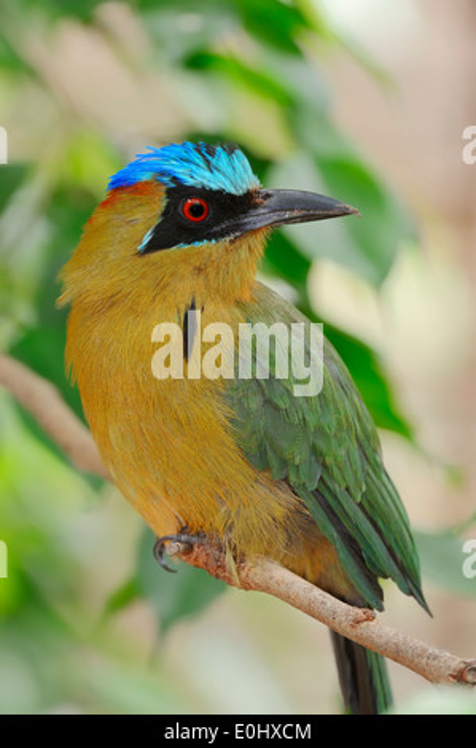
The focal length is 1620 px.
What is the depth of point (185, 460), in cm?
60.7
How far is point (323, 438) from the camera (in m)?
0.615
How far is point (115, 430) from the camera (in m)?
0.609
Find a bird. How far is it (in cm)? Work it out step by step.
Location: (231, 417)
Edges: (121, 169), (389, 704)
Size in pixels = √((389 − 121)² + (704 − 169)²) = 598 px
Real size ≈ 22.5 cm
Distance = focal length × real size ÷ size in pixels = 1620 × 22.5 ÷ 598 = 61.0 cm
